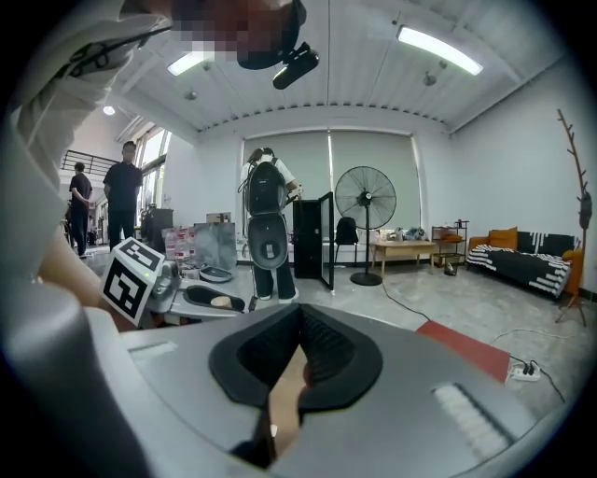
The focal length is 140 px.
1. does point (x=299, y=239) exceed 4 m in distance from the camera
no
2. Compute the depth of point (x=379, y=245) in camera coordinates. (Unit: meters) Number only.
1.78
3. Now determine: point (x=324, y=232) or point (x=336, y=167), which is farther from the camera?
point (x=336, y=167)
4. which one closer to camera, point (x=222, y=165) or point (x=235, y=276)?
point (x=235, y=276)
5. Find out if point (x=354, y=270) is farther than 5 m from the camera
no
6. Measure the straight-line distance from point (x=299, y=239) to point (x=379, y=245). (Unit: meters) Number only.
1.09
